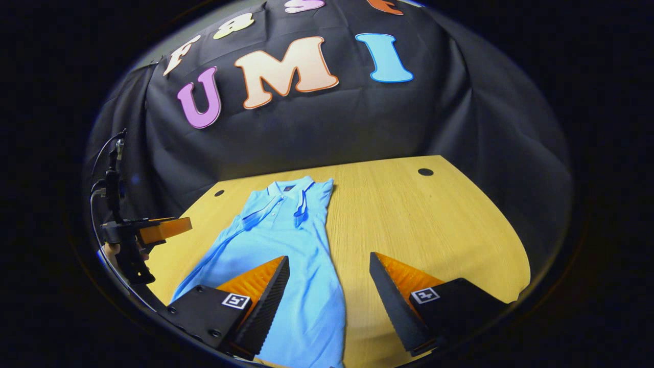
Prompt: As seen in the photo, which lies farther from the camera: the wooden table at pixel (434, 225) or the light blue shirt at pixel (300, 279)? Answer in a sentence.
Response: Out of the wooden table at pixel (434, 225) and the light blue shirt at pixel (300, 279), the one further from the camera is the wooden table.

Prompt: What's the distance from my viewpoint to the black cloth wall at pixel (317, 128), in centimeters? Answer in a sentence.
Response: The black cloth wall at pixel (317, 128) has a depth from the camera of 55.7 cm.

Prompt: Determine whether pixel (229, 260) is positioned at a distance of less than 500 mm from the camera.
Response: Yes.

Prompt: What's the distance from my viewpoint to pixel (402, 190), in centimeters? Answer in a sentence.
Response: In camera coordinates, pixel (402, 190) has a depth of 41.3 cm.

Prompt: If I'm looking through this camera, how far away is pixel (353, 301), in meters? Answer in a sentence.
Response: Pixel (353, 301) appears at a camera distance of 0.190 m.

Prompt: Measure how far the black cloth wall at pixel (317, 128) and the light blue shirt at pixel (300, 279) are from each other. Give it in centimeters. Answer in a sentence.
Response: Going straight from the black cloth wall at pixel (317, 128) to the light blue shirt at pixel (300, 279) covers 53.3 cm.

